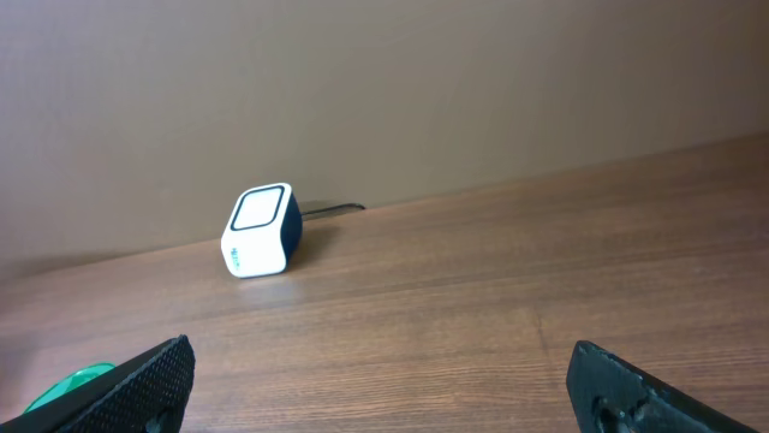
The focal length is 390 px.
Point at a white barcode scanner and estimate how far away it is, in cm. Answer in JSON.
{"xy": [262, 230], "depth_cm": 51.3}
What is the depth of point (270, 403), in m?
0.329
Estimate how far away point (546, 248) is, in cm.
42.9
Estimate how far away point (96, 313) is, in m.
0.552
